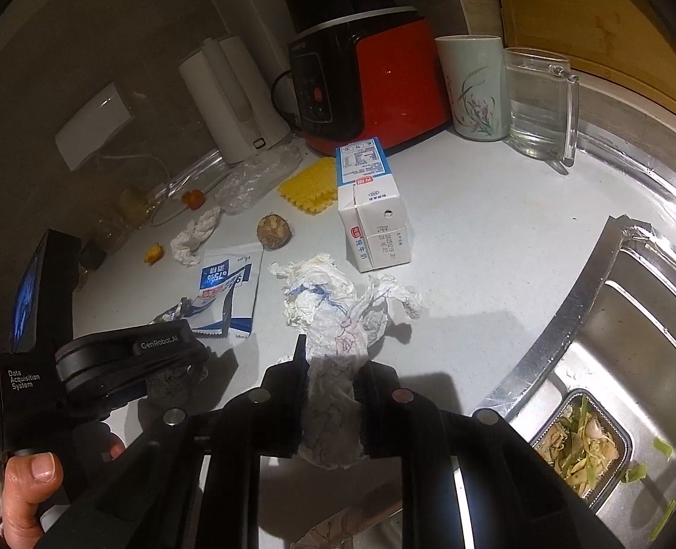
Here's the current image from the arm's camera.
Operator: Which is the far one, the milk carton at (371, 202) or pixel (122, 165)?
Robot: pixel (122, 165)
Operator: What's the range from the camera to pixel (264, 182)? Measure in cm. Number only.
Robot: 35.9
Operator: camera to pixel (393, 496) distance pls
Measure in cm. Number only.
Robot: 11.2
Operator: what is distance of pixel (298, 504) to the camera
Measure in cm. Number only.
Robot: 12.0
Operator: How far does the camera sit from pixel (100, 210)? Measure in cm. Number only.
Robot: 47.7
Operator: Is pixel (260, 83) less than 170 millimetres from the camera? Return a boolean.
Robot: false
